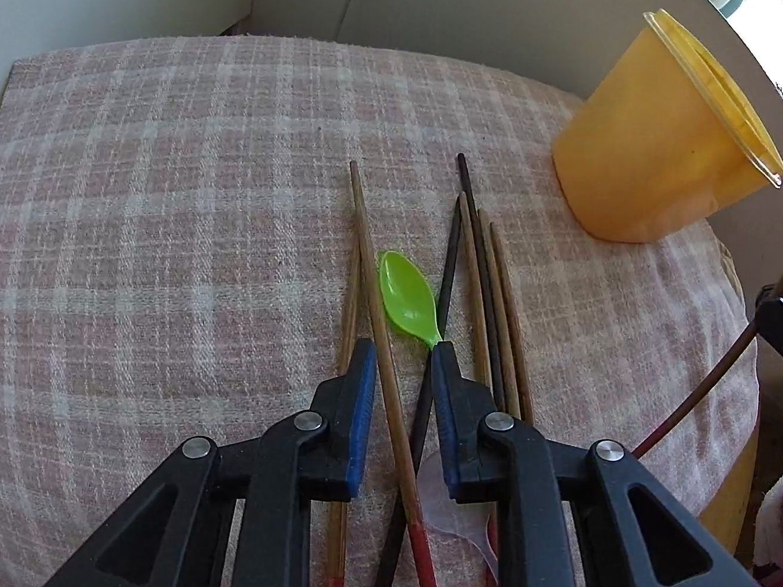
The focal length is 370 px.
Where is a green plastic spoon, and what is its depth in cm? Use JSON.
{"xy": [405, 290], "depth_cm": 16.5}
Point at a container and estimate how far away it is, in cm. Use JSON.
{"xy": [668, 143], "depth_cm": 14.9}
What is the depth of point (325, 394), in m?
0.09
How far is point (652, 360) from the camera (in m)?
0.21
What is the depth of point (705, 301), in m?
0.24
